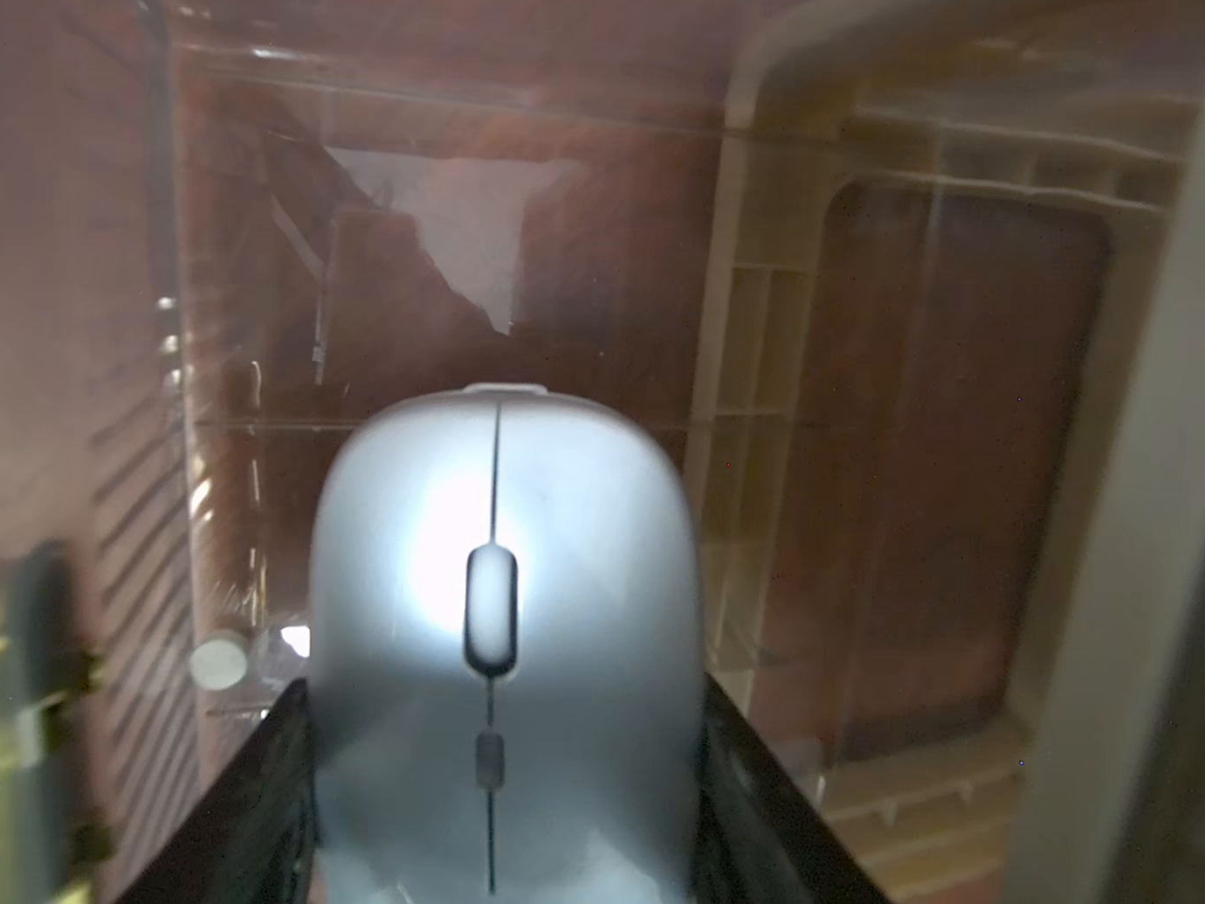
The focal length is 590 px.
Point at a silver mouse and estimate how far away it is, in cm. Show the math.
Pixel: (509, 645)
Edges: (312, 649), (701, 649)
Span in pixels = 701 - 312 = 389 px
Real span ≈ 5.4 cm
Distance from the camera = focal length · real span / span in pixels = 590 · 5.4 / 389 = 8.2 cm
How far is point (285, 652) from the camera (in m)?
0.123
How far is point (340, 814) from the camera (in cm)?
7.9
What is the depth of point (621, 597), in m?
0.079
